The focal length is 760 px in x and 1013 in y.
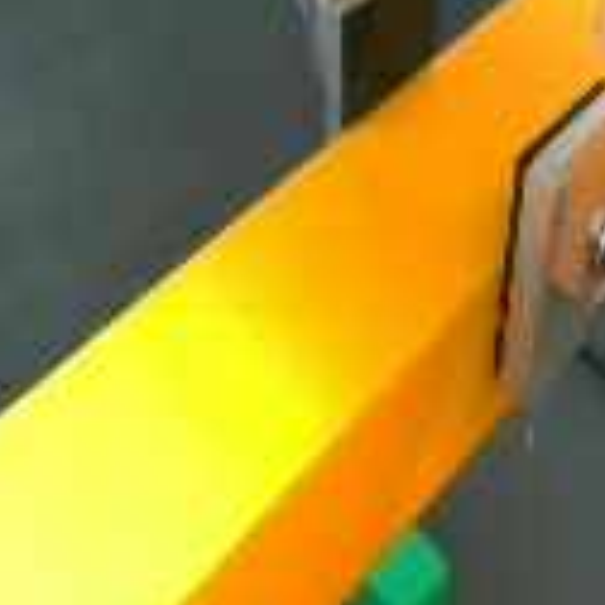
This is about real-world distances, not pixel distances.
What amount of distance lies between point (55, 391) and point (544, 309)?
8.3 cm

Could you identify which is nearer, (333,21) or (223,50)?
(333,21)

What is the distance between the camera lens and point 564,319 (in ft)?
0.445

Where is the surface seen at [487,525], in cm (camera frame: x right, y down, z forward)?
(10.0, 9.0, 39.2)

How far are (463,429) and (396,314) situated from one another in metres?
0.031

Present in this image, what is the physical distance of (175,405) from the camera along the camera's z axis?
0.401 ft

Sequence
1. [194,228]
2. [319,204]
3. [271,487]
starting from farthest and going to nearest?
[194,228], [319,204], [271,487]

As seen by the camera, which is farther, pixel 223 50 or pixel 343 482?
pixel 223 50

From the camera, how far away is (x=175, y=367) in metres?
0.127

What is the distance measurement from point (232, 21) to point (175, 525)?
38.4 cm

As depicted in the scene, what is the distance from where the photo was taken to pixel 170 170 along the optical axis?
1.459ft

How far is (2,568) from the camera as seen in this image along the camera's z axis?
0.111m

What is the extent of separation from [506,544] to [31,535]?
317 millimetres

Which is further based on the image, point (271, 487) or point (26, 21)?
point (26, 21)

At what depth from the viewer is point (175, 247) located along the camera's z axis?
0.445 meters

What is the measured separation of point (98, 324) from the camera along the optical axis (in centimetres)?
42.5

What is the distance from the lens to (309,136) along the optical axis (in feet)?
1.593

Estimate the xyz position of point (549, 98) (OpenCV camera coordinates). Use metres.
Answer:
(0.051, -0.031, 0.153)

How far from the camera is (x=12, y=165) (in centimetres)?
41.0

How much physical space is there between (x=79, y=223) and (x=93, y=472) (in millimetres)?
320

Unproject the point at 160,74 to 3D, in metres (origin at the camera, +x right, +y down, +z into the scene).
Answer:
(-0.077, -0.094, 0.445)

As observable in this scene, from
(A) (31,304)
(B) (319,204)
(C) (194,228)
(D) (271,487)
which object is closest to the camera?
(D) (271,487)

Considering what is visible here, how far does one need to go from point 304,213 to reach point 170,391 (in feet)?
0.120
